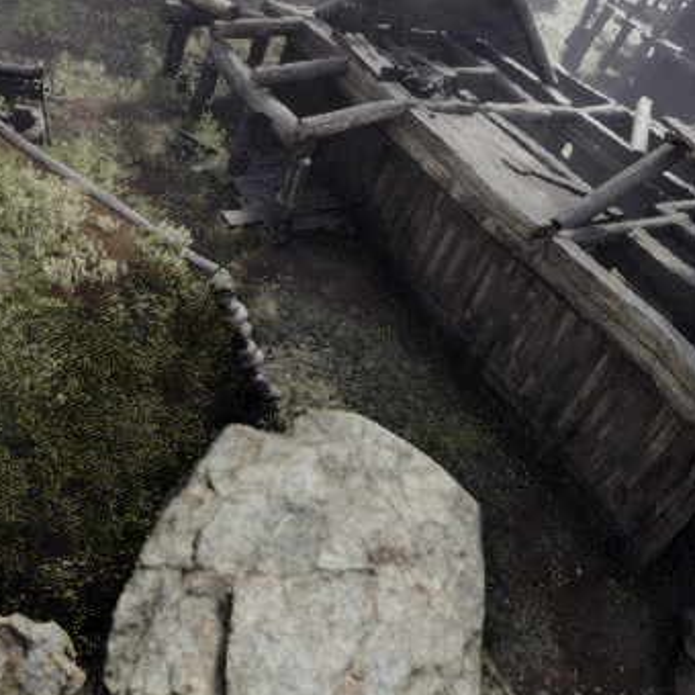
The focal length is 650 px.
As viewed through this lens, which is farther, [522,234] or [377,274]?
[377,274]

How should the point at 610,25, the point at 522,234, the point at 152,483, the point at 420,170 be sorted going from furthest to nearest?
the point at 610,25
the point at 420,170
the point at 522,234
the point at 152,483

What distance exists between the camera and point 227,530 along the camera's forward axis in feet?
30.0

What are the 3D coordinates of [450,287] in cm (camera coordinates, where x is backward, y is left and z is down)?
(-1392, -227, -129)

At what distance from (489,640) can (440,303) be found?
7027mm

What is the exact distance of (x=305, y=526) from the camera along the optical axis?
924 centimetres

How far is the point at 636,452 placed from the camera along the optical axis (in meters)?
10.9

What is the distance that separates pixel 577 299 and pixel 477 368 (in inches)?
115

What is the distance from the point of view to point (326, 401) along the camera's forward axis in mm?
12325

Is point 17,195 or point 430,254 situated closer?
point 17,195

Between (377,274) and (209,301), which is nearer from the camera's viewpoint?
(209,301)

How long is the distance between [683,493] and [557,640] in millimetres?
3146

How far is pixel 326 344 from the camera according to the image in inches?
525

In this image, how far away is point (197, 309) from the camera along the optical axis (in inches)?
378

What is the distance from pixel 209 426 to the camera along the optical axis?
1028cm

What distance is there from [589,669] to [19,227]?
1045 centimetres

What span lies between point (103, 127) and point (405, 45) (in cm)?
786

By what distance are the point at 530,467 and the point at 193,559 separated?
6.70 metres

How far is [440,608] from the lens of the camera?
363 inches

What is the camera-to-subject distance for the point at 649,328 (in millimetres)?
10346

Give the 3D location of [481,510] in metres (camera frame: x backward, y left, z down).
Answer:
(-11.52, -2.44, 2.93)

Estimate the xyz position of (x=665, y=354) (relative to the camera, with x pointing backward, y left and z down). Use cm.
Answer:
(-1018, -520, 12)

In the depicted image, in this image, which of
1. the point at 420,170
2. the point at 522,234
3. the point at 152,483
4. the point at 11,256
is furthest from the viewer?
the point at 420,170
